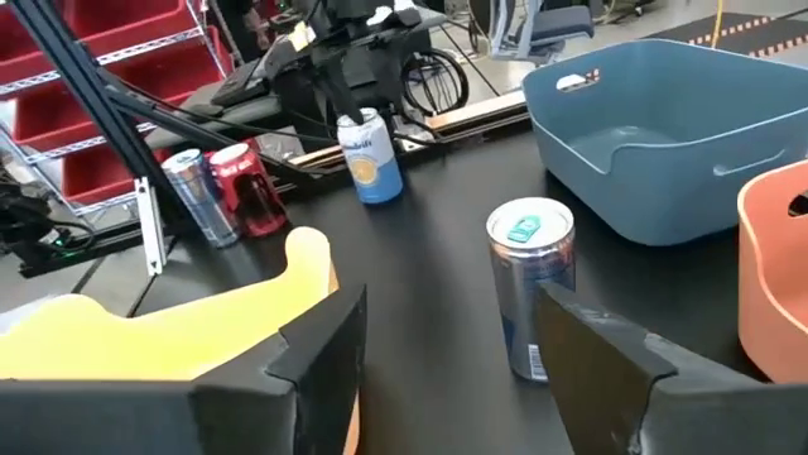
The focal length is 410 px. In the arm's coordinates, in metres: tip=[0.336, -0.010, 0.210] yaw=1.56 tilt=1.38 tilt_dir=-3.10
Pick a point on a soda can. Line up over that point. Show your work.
Soda can: at (532, 223)
Where the gripper would land: below the image
Offset right in the image ≈ 0.049 m
Offset up in the image ≈ 0.139 m
Image right, in the arm's axes = (cos(yaw), sin(yaw)) = (cos(1.56), sin(1.56)) = (0.011, 1.000)
Image up, in the arm's axes = (-sin(yaw), cos(yaw)) = (-1.000, 0.011)
Move = offset right × image right + offset up × image up = 0.049 × (0.011, 1.000) + 0.139 × (-1.000, 0.011) = (-0.138, 0.051) m
Target = tip + move = (0.336, -0.010) + (-0.138, 0.051) = (0.198, 0.041) m
Distance to move = √((-0.138)² + 0.051²) = 0.147 m
Lined up already (within 0.02 m)? 0.147 ≥ 0.02, so no
